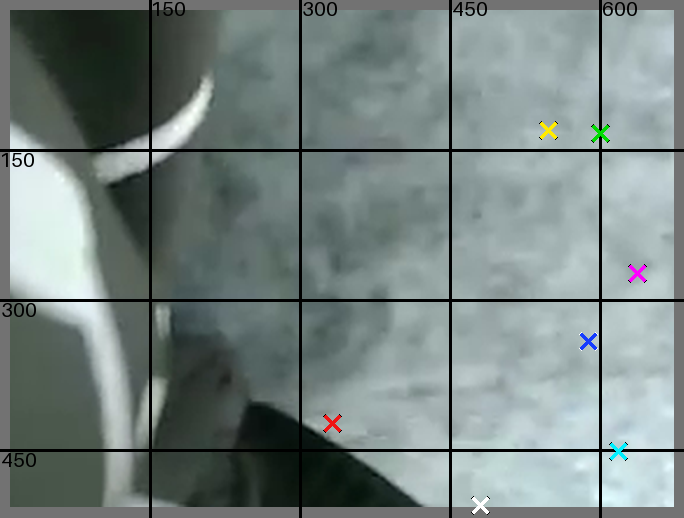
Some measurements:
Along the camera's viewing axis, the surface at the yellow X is 10.7 centimetres out.
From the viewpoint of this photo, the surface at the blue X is 12.3 centimetres away.
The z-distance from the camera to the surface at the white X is 13.7 centimetres.
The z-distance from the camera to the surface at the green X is 10.8 centimetres.
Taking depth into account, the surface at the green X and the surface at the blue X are 2.7 centimetres apart.
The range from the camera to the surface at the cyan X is 13.4 centimetres.
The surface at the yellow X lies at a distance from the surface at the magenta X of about 2.2 centimetres.
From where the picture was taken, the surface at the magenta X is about 11.8 centimetres away.
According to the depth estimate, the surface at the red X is 12.3 centimetres from the camera.
